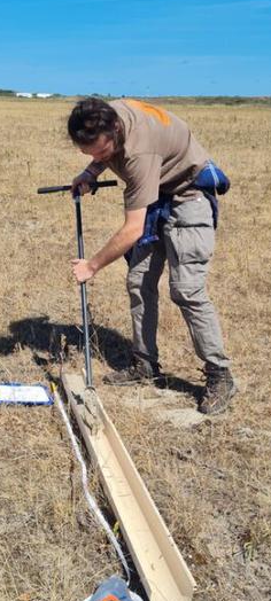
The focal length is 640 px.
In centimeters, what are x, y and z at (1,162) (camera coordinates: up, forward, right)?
(302, 1425, -293)

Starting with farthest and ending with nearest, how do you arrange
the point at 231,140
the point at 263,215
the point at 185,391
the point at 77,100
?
the point at 231,140, the point at 263,215, the point at 185,391, the point at 77,100

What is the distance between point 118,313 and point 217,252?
8.27 feet

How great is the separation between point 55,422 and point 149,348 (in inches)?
37.4

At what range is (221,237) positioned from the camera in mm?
8905

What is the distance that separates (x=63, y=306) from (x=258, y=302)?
190cm

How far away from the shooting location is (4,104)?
50.3 meters

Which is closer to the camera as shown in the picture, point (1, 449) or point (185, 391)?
point (1, 449)

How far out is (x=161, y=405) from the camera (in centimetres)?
433

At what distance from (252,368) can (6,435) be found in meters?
2.00

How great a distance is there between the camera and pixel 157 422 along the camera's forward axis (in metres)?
4.06

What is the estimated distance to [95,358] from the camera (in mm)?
5082

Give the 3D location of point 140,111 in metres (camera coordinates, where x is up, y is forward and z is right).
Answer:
(1.04, 3.63, 0.03)

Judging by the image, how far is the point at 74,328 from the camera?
18.7 ft

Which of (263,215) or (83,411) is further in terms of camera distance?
(263,215)

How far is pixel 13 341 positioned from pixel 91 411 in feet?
5.91

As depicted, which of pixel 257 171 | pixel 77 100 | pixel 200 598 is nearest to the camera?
pixel 200 598

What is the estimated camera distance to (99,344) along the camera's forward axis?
5377 millimetres

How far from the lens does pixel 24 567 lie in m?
2.76

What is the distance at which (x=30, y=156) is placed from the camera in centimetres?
1542

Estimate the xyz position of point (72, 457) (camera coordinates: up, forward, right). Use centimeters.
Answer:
(-89, 362, -36)

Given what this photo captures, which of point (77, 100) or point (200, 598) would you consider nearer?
point (200, 598)

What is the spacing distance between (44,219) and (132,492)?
6752 mm
